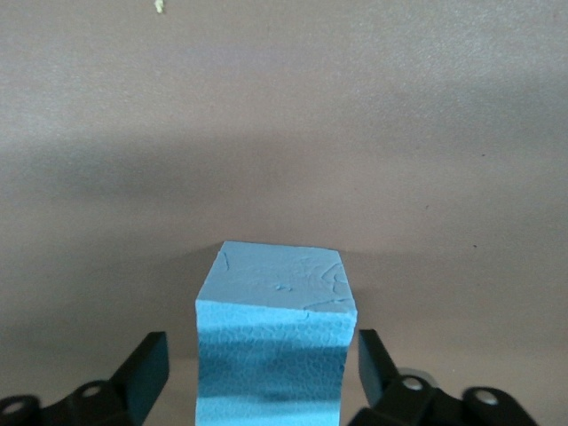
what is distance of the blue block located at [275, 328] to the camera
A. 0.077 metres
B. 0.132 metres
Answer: B.
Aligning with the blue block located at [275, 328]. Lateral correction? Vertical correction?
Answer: right by 0.006 metres and up by 0.019 metres
